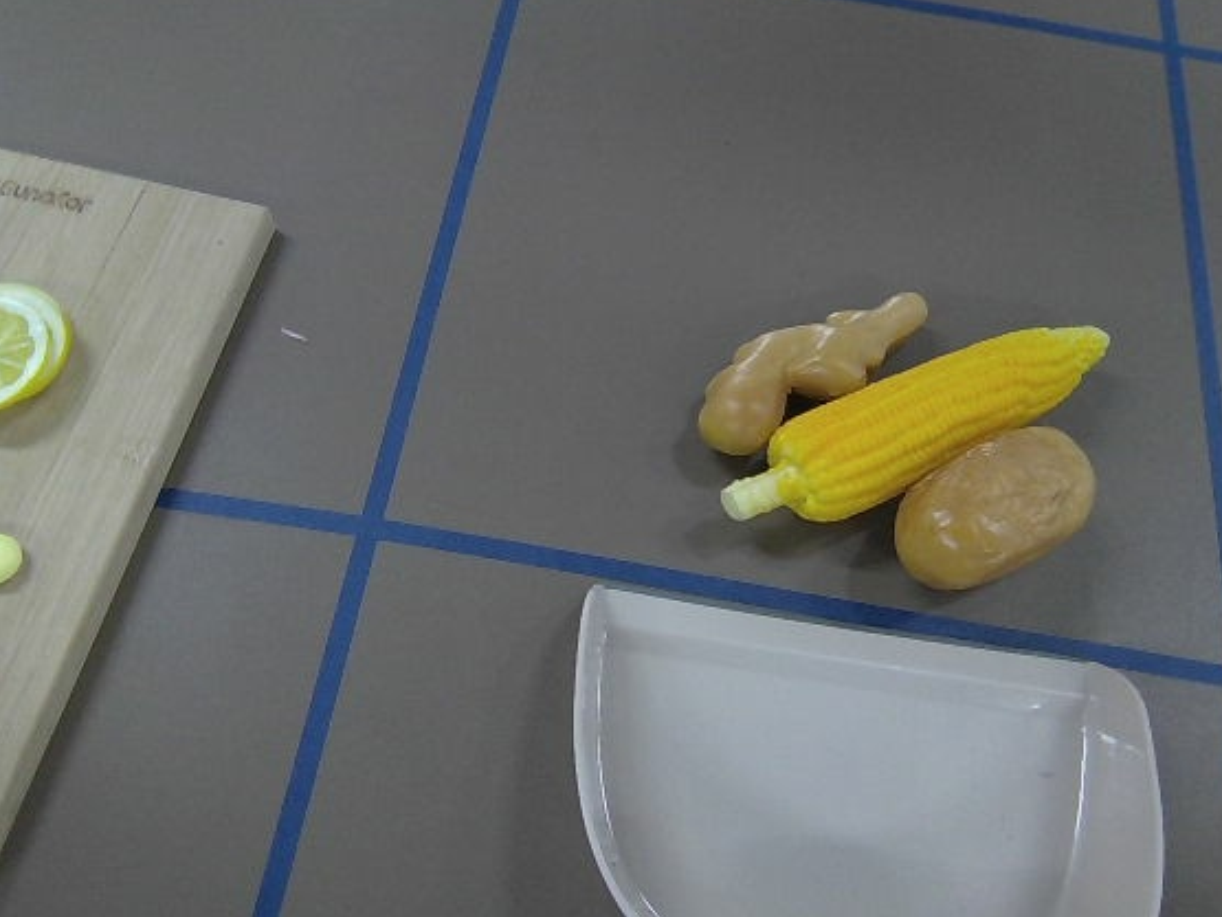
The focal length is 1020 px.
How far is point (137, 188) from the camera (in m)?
0.515
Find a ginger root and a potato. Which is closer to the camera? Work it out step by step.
Ginger root: at (816, 359), depth ≈ 47.4 cm
Potato: at (1012, 498), depth ≈ 42.3 cm
Compare the depths: 42.3 < 47.4
Closer to the camera: potato
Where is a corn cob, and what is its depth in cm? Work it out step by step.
Pixel: (840, 458)
Opposite edges: (896, 375), (935, 466)
Span in pixels = √((935 - 896)² + (466 - 375)²) = 99 px
Real span ≈ 4.4 cm
Distance from the camera = focal length × real span / span in pixels = 1020 × 4.4 / 99 = 45.3 cm
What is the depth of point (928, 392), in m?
0.451
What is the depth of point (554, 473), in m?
0.478
